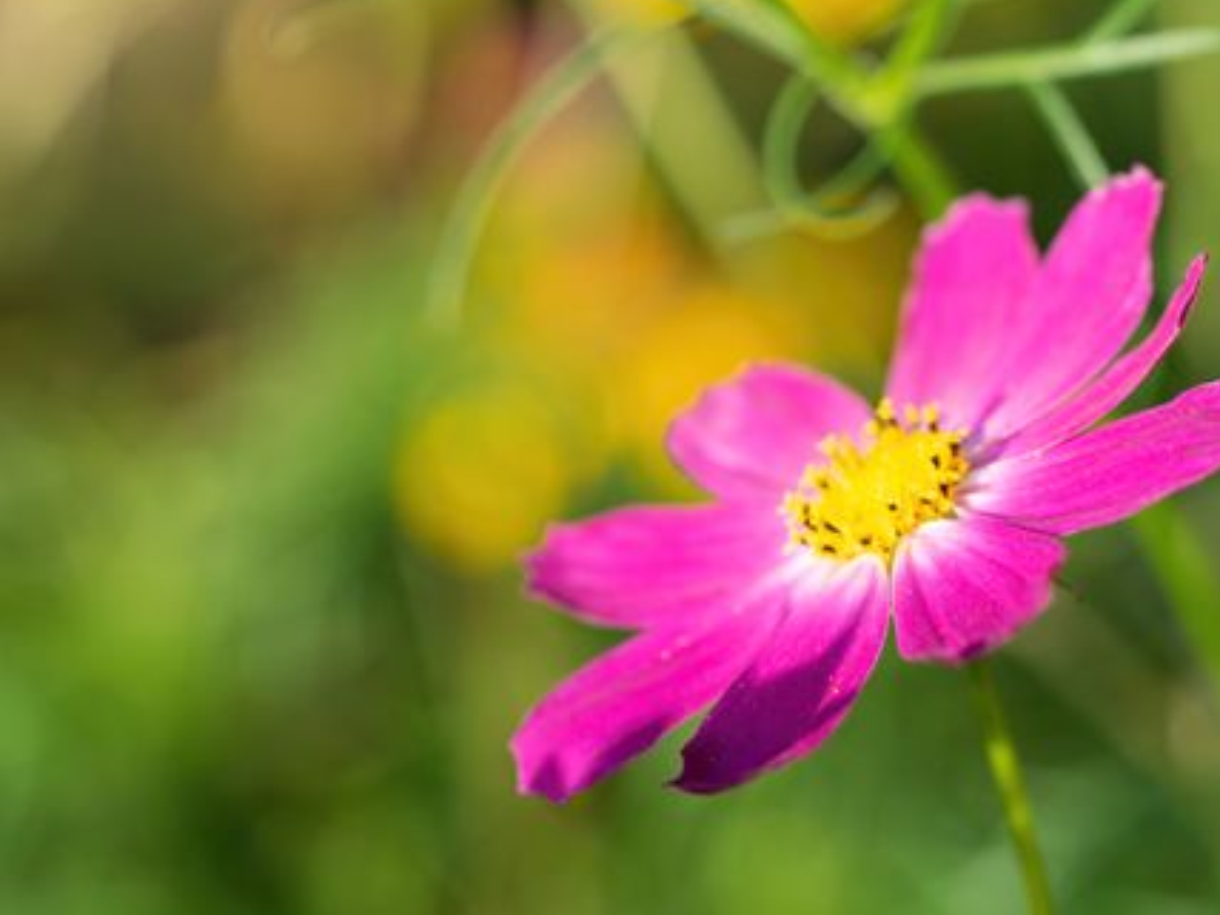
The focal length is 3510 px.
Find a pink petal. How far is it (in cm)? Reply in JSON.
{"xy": [1124, 460], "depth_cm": 25.6}
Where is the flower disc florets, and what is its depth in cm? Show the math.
Location: (879, 486)
Edges: (793, 540), (962, 431)
Size in pixels = √((962 − 793)² + (540 − 431)²) = 201 px
True size ≈ 1.7 cm
Depth = focal length × true size / size in pixels = 3510 × 1.7 / 201 = 29.7 cm
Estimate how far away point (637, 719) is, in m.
0.269
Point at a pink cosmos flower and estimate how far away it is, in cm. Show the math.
Location: (882, 500)
Edges: (517, 762), (1201, 266)
Size in pixels = √((1201 − 517)² + (762 − 266)²) = 845 px
True size ≈ 6.9 cm
Depth = focal length × true size / size in pixels = 3510 × 6.9 / 845 = 28.7 cm
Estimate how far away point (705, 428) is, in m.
0.318
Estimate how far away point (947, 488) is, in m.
0.290
